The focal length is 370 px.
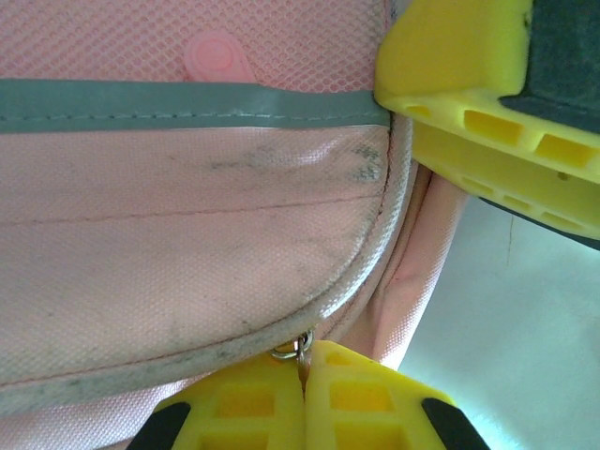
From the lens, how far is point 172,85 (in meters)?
0.088

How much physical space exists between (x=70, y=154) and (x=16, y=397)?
0.051 metres

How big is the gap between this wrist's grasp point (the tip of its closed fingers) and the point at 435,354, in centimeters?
13.9

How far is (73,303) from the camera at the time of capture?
7.9 centimetres

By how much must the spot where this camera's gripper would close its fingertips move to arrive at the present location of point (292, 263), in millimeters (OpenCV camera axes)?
(-3, -25, -5)

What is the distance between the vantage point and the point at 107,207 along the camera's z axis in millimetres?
87

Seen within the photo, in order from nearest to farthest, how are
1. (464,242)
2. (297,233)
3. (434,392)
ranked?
(434,392) < (297,233) < (464,242)

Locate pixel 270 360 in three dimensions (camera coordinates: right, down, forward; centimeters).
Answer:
(-0.6, 2.9, 7.9)

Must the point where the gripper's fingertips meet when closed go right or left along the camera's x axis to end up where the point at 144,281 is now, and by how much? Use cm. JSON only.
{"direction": "left", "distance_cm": 3.6}

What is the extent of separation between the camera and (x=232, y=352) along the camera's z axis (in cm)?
8.2

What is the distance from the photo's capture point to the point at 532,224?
0.738 ft

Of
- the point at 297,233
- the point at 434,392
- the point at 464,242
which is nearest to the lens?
the point at 434,392

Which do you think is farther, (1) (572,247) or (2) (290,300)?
(1) (572,247)

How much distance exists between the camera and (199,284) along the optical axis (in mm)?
83

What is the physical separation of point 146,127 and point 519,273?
0.223 m

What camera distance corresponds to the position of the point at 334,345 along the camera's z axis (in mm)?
89

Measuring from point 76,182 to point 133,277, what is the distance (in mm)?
27

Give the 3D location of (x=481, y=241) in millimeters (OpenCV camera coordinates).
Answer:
(105, 10, 213)

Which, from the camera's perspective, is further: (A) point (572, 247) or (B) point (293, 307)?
(A) point (572, 247)

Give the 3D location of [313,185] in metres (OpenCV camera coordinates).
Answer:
(0.003, -0.010, 0.097)

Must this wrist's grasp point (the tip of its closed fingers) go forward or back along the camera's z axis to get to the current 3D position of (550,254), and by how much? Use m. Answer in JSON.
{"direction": "forward", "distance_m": 0.136}

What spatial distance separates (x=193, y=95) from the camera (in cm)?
9.0

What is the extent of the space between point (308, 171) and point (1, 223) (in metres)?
0.073

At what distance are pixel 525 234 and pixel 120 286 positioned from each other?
227 mm

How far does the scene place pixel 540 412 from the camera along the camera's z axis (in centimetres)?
22.8

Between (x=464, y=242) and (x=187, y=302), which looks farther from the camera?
(x=464, y=242)

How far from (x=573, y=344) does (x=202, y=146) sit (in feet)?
0.871
